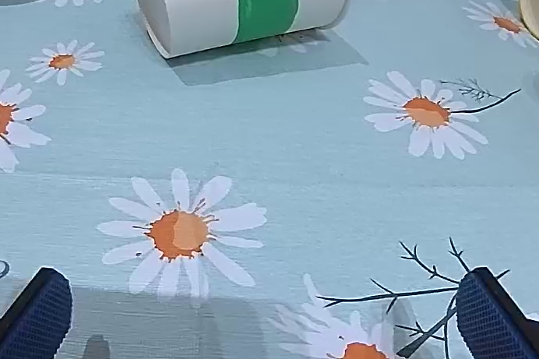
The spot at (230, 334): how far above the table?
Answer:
It's 0.00 metres up.
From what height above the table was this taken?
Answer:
It's 0.13 metres up.
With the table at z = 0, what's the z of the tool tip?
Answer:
I'd estimate 0.02 metres.
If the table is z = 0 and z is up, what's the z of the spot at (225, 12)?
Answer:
It's 0.03 metres up.
